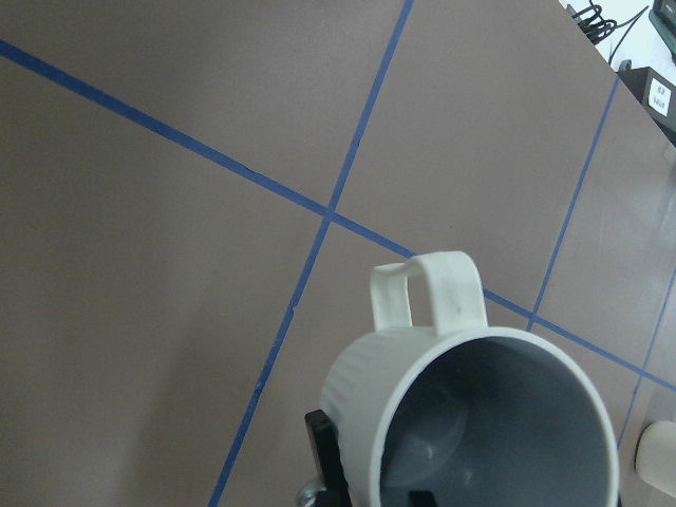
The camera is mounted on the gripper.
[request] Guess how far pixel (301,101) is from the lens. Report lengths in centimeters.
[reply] 47.0
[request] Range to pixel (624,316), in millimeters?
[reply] 877
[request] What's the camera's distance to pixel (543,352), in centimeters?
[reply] 20.0
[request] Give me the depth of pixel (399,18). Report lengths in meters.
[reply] 0.519
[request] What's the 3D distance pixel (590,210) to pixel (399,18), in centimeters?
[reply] 45.3
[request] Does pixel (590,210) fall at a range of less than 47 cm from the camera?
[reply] no
